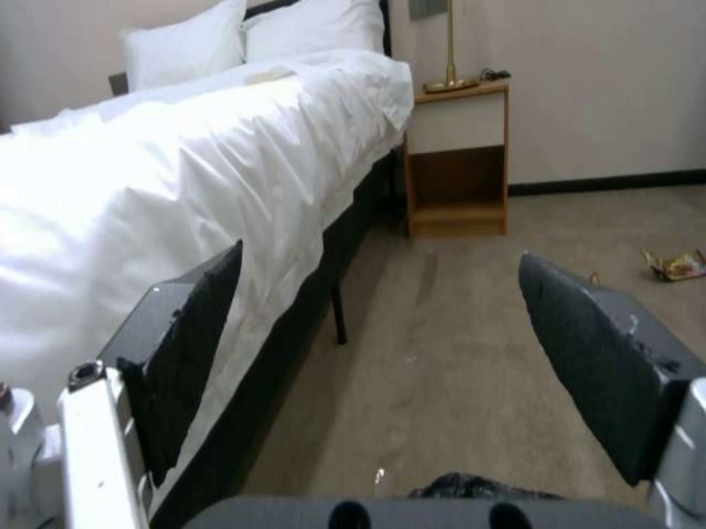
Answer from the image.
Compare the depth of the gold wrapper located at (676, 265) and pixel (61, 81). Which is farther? pixel (61, 81)
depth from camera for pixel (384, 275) about 4.4ft
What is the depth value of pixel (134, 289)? about 1.0ft
